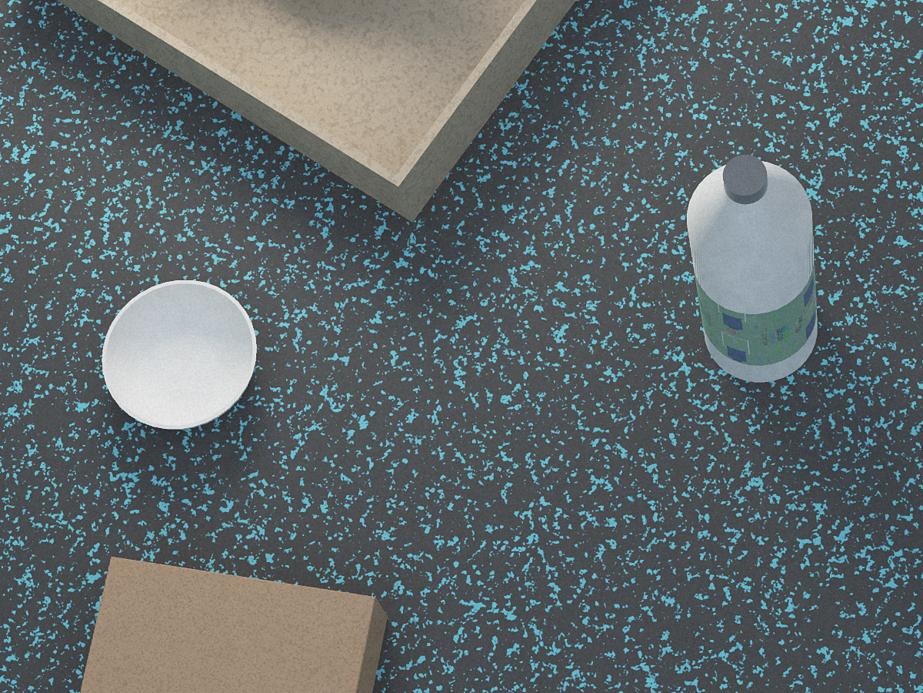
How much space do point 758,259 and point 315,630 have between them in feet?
1.44

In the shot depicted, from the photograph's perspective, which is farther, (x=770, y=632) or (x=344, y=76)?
(x=344, y=76)

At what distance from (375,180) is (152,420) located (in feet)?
0.84

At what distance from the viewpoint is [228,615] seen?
220.5 centimetres

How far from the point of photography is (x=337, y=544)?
7.466 ft

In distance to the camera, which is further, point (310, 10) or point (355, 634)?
point (310, 10)

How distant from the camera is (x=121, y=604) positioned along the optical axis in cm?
221.8

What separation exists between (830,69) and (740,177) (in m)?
0.39

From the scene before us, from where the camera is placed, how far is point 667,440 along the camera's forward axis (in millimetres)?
2269

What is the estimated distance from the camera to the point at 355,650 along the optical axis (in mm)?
2183

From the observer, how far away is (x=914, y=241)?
7.533 ft

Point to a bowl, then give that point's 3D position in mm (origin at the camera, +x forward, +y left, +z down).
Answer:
(179, 354), at (2340, 224, 6)

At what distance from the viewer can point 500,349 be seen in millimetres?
2311

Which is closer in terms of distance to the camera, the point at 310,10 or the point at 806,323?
the point at 806,323

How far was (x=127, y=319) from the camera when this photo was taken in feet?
7.65

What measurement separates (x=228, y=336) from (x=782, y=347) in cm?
44.4

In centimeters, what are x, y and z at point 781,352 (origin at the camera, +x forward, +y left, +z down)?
(221.7, -24.1, 0.4)

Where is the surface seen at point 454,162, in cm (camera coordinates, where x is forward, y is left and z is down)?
(236.3, 0.6, -14.8)
